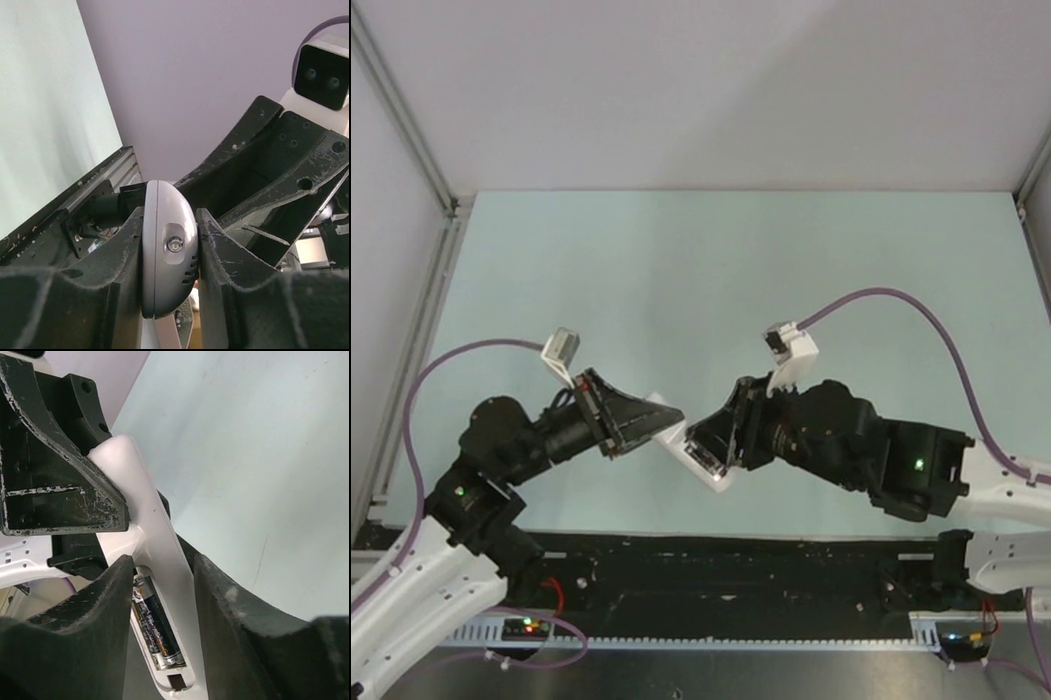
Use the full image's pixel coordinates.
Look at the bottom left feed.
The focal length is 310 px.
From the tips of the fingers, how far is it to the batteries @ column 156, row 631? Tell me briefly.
0.034 m, roughly.
